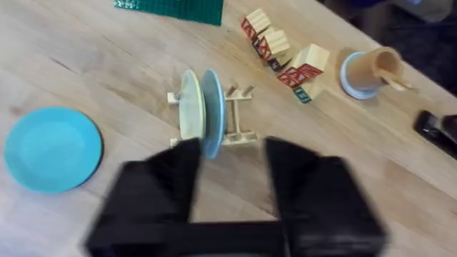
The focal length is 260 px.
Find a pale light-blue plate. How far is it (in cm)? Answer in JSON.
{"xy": [54, 142], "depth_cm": 34.8}
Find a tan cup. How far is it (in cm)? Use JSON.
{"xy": [383, 59], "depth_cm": 40.3}
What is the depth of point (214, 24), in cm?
41.5
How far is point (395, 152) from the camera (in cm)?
46.3
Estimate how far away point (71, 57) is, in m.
0.368
